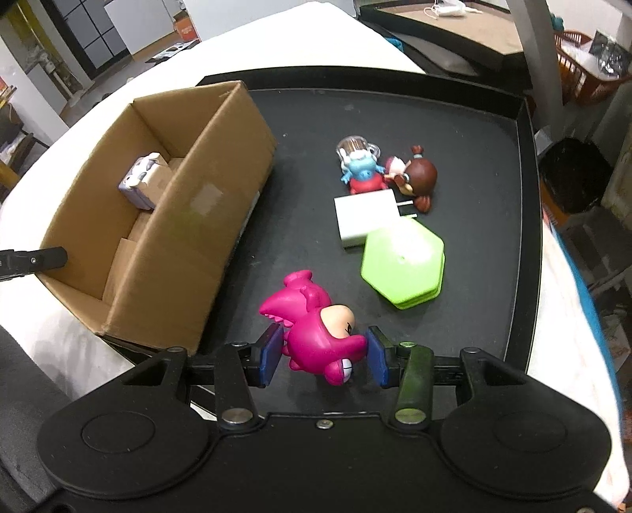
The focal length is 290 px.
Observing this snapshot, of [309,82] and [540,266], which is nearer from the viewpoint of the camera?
[540,266]

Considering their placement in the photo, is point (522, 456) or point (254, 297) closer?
point (522, 456)

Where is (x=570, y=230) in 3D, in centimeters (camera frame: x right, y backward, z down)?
(60.8, -54.1, -7.6)

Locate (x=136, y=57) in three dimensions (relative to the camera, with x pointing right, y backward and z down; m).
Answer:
(-1.749, -1.798, -1.888)

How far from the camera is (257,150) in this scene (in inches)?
8.60

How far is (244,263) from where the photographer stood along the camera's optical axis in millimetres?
245

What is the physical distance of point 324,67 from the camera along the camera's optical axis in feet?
0.942

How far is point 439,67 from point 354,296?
1.293ft

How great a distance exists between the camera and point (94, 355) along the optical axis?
0.235 metres

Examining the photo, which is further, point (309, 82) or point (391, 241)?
point (309, 82)

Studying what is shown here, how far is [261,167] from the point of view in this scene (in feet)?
0.752

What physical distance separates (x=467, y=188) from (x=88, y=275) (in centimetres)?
37.0

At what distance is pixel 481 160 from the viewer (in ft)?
0.795

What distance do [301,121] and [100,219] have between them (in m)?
0.240

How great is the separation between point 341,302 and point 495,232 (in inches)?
5.56

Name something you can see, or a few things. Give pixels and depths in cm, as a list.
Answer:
- brown-haired doll (415,180): 21.7 cm
- black tray (525,205): 21.2 cm
- white charger (363,217): 21.8 cm
- green hexagonal box (403,261): 16.9 cm

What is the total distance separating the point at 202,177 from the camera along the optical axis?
0.563 feet

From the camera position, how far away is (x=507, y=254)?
0.208 meters
